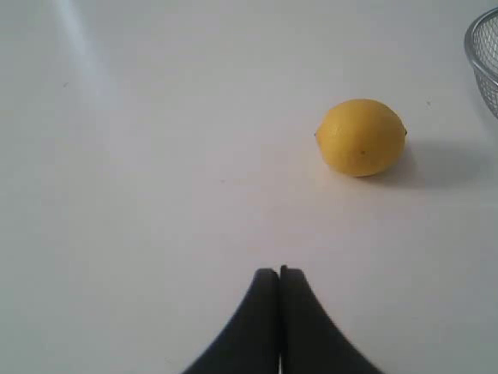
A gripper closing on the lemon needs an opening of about 60mm.
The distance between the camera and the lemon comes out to 281mm.
